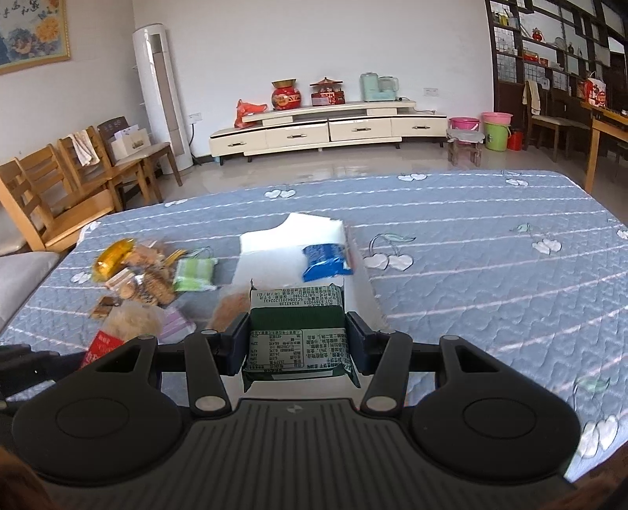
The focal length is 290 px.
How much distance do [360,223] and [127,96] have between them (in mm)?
2937

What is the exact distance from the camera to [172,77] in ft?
7.440

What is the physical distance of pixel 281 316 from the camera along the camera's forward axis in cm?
12.5

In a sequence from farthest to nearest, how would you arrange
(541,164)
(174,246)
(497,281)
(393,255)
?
(541,164)
(174,246)
(393,255)
(497,281)

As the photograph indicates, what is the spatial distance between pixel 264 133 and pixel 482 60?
223.2 cm

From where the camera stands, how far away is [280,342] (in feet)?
0.394

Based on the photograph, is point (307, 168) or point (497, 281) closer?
point (497, 281)

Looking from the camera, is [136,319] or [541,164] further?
[541,164]

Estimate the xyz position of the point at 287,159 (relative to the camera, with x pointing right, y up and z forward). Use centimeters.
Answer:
(-12.9, 87.5, 251.9)

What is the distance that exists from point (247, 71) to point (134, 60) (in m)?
1.287

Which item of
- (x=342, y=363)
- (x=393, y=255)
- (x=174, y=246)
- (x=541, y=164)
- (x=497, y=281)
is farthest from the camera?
(x=541, y=164)

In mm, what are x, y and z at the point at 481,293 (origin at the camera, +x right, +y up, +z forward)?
(184, -36, 263)

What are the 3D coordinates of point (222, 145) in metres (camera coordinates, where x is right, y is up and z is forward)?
(-0.715, 1.009, 2.460)

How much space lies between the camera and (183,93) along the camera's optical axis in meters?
2.367

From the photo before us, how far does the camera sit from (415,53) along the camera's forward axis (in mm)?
2021

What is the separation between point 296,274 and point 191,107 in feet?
9.144

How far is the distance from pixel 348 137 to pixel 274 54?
1025mm

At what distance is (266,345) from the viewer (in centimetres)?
12.0

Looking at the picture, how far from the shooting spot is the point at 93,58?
1627 mm

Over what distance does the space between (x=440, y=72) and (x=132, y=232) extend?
9.086ft

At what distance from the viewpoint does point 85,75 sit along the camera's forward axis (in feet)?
5.262

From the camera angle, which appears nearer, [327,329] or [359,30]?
[327,329]

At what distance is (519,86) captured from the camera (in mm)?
1955
